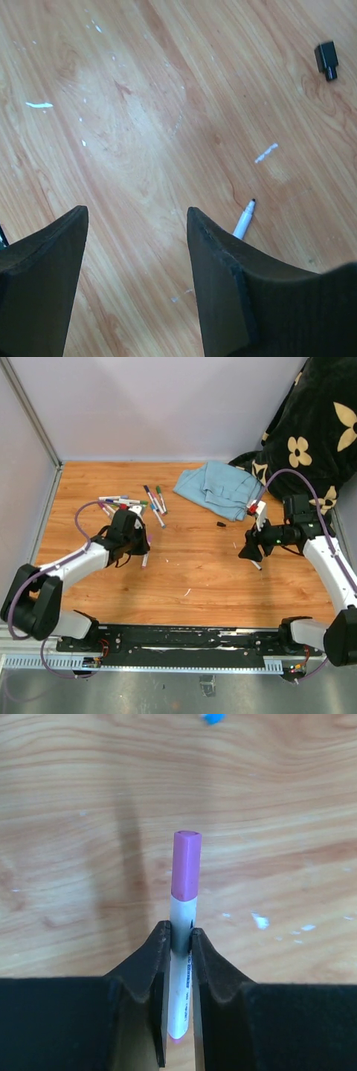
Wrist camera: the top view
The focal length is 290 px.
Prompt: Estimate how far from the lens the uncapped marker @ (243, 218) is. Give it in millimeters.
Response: ~272 mm.

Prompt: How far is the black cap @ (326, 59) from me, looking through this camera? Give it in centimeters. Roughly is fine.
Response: ~26 cm.

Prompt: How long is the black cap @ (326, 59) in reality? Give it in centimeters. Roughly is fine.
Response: ~3 cm.

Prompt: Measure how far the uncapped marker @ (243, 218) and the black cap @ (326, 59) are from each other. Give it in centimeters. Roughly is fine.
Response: ~16 cm.

